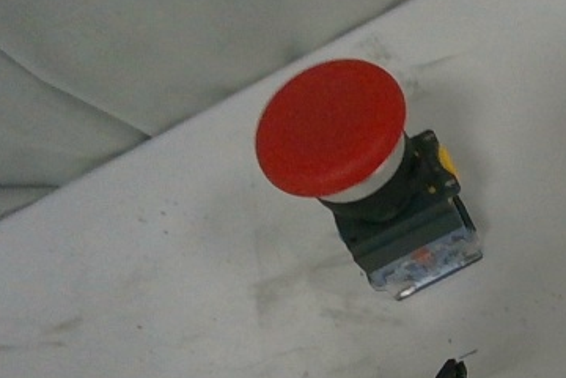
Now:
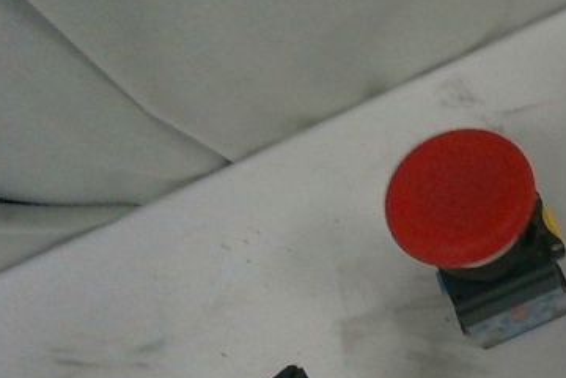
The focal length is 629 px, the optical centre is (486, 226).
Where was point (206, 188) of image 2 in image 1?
[124, 163]
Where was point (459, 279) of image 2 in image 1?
[350, 220]
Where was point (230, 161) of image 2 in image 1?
[148, 136]
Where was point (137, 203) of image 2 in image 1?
[55, 185]
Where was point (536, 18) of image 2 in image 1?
out of view
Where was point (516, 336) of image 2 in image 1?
[429, 285]
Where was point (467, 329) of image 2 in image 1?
[371, 277]
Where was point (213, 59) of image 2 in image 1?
[102, 18]
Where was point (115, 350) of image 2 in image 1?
[32, 330]
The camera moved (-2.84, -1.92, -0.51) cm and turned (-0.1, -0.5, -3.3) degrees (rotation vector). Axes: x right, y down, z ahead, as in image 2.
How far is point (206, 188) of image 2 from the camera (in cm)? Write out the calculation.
In image 1: (124, 163)
Lens distortion: small
Without the rotation = (124, 163) rotated by (0.1, 0.5, 3.3) degrees = (135, 142)
Shift in x = 135 - 206 = -71 px
Pixels from centre = 135 - 486 = -351 px
Depth = (focal length × move right - pixels from centre × move ahead) / shift = (629 × (-2.84) - (-351) × (-0.51)) / (-71) = (-1786.36 - 179.01) / (-71) = -1965.37 / (-71) = 27.7 cm
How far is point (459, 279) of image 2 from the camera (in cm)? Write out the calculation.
In image 1: (350, 220)
Lens distortion: small
Without the rotation = (350, 220) rotated by (0.1, 0.5, 3.3) degrees = (356, 211)
Shift in x = 356 - 459 = -103 px
Pixels from centre = 356 - 486 = -130 px
Depth = (focal length × move right - pixels from centre × move ahead) / shift = (629 × (-2.84) - (-130) × (-0.51)) / (-103) = (-1786.36 - 66.3) / (-103) = -1852.66 / (-103) = 18.0 cm
